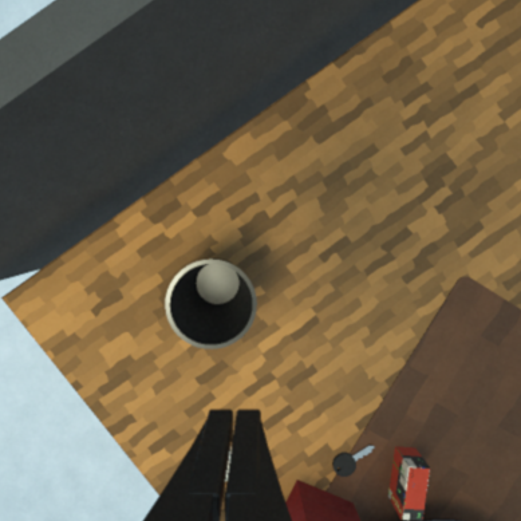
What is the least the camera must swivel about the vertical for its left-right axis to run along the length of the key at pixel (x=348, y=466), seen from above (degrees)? 49 deg.
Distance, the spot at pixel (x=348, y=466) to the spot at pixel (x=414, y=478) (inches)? 2.4 inches.
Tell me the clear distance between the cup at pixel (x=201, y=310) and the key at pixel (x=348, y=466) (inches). 7.2 inches.
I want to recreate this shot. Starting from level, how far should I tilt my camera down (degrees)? 82 deg.
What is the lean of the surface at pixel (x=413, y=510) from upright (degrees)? 90 deg.
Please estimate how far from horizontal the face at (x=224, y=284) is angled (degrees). 0 deg.
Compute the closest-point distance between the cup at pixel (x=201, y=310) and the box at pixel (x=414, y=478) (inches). 8.4 inches.
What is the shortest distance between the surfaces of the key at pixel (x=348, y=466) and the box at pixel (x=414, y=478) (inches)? 0.9 inches.
